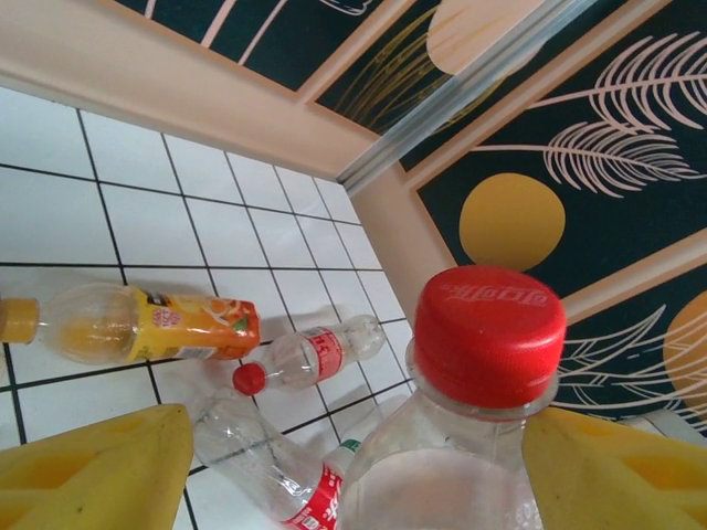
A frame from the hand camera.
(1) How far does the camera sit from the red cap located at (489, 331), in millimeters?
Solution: 81
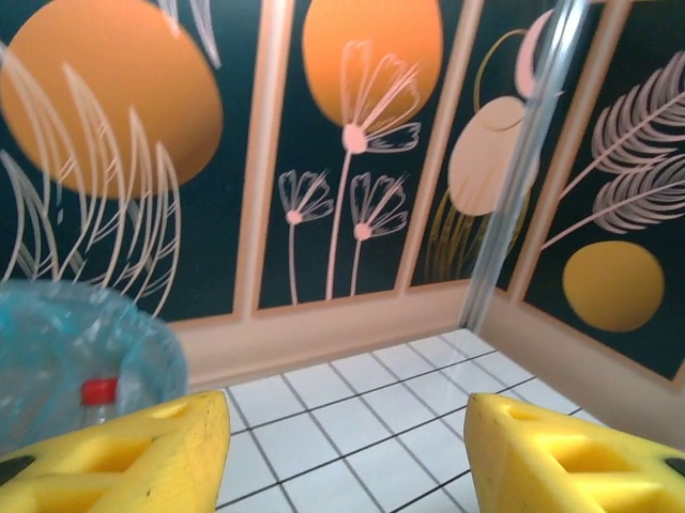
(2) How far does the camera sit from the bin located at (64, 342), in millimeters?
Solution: 333
